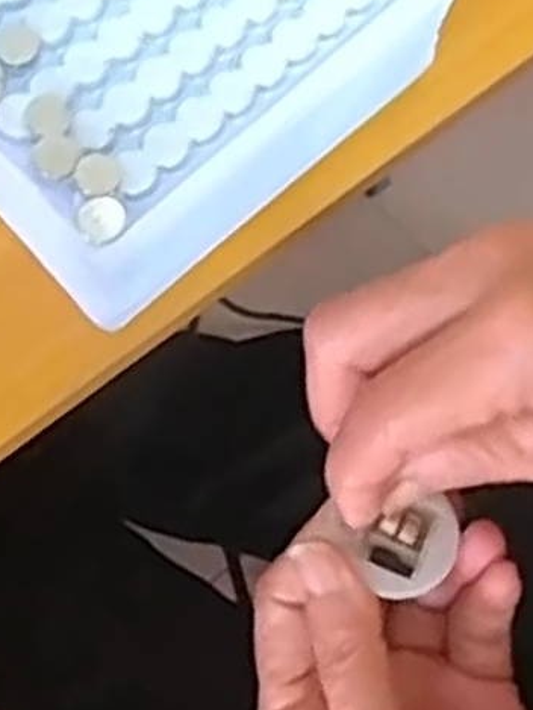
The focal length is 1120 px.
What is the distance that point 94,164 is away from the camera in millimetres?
271

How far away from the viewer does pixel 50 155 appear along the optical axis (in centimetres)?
27.0

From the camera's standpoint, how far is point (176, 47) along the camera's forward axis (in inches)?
11.31

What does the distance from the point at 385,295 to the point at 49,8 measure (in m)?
0.118

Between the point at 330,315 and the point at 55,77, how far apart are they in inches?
3.65

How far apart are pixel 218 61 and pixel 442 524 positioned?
13.5cm

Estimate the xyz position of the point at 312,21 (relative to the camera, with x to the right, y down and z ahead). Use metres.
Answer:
(0.013, -0.090, 0.295)

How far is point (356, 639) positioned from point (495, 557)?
0.042 m

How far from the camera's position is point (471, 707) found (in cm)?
31.1

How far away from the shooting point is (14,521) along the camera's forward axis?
1.836ft

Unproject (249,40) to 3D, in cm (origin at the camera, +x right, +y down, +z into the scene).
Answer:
(-0.5, -8.5, 29.4)

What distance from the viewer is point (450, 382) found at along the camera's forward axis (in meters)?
0.251

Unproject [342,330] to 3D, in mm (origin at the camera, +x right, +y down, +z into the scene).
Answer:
(18, -6, 270)

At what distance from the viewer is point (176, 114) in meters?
0.284

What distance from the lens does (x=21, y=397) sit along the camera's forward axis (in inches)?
12.05

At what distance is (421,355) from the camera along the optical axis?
0.256m
